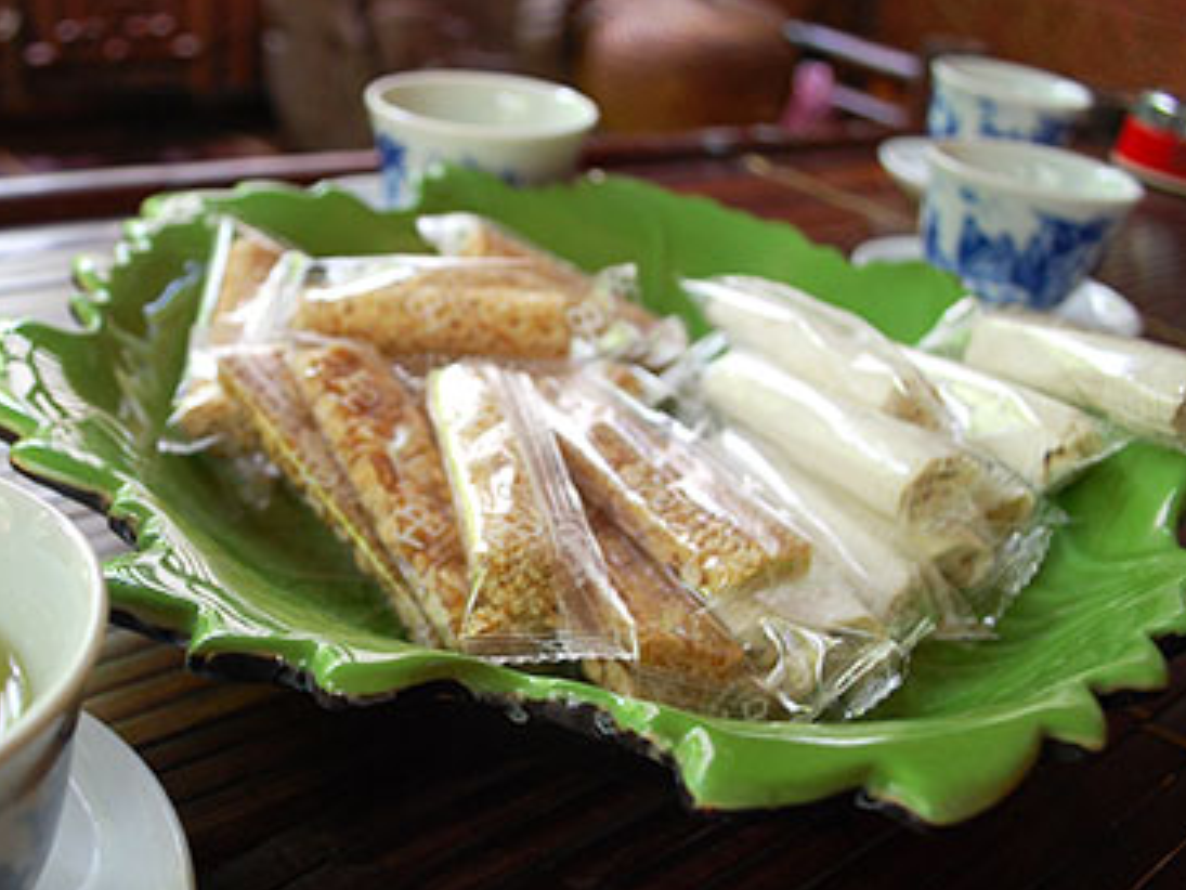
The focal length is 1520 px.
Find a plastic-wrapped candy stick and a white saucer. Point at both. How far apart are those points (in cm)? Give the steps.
Plastic-wrapped candy stick: at (521, 527), depth ≈ 31.4 cm
White saucer: at (1070, 310), depth ≈ 49.2 cm
Offset across the image ≈ 20.4 cm
Depth offset = 49.2 - 31.4 = 17.8 cm
Straight-line distance = √(offset across the image² + depth offset²) = √(20.4² + 17.8²) = 27.1 cm
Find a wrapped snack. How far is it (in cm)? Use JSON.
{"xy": [898, 479], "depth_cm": 33.2}
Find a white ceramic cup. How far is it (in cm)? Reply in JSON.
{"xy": [476, 125], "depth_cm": 50.8}
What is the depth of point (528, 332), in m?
0.382
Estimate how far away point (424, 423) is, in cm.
34.8
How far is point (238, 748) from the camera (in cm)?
29.9
